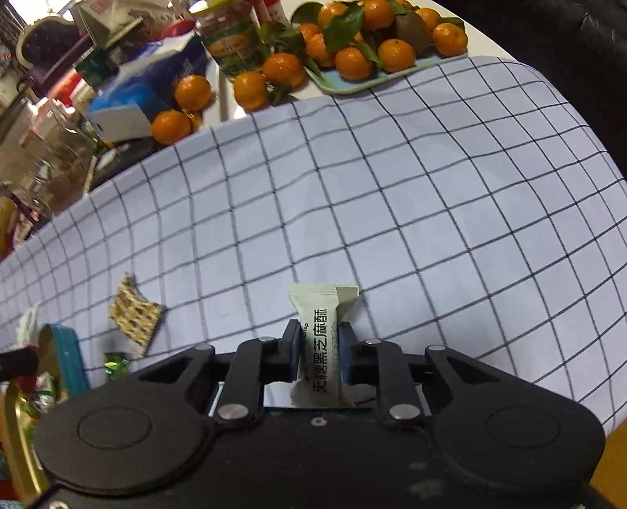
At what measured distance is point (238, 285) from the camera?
21.8cm

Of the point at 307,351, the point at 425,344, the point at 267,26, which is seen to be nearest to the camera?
the point at 307,351

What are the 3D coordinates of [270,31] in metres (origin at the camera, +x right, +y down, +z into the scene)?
(-0.059, -0.265, 0.263)

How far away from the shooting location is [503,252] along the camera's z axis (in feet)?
0.596

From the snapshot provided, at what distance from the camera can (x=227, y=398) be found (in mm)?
61

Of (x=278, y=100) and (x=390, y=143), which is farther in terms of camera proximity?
(x=278, y=100)

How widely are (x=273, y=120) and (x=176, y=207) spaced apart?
12.7cm

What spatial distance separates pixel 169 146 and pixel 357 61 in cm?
20.6

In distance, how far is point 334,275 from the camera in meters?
0.203

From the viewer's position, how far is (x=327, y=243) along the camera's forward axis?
8.38 inches

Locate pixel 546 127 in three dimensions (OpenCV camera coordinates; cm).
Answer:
(22.5, -13.0, 20.5)

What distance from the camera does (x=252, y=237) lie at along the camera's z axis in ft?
0.755

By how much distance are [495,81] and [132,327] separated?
1.406 feet

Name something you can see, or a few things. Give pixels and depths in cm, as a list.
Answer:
- grey packet (319, 345): 13.4 cm

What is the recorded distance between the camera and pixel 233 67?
28.8 centimetres

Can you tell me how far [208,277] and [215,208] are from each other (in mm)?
65

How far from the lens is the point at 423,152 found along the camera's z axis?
0.222 metres

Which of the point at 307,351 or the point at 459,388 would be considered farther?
the point at 307,351
